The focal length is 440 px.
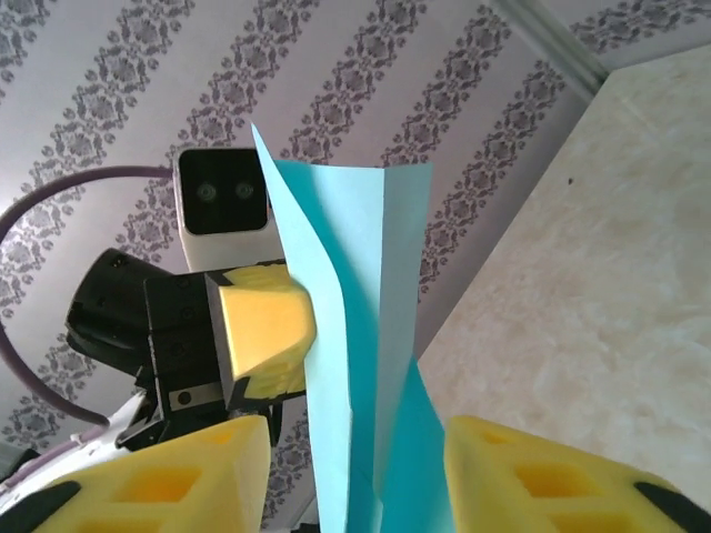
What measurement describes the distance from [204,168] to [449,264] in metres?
0.61

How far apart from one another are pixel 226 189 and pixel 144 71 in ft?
1.67

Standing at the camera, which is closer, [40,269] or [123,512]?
[123,512]

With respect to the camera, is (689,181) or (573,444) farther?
(689,181)

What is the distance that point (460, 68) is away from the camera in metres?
0.69

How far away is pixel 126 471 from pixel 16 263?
70.3cm

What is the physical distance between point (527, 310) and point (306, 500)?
0.54 meters

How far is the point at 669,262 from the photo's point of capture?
17.34 inches

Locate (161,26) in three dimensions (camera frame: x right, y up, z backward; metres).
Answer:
(-0.262, 0.331, -0.583)

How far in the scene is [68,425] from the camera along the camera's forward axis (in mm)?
679

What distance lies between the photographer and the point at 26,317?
63.0cm

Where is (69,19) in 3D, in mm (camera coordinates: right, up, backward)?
(-370, 325, -558)

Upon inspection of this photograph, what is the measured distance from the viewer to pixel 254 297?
0.446ft

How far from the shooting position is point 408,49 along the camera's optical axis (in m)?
0.66

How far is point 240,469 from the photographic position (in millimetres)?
71

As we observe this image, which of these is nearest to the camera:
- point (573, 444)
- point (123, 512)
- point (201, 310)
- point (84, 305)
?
point (123, 512)

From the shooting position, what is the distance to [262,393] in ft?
0.46

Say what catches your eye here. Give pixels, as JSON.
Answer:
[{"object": "purple cable", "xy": [49, 188]}]
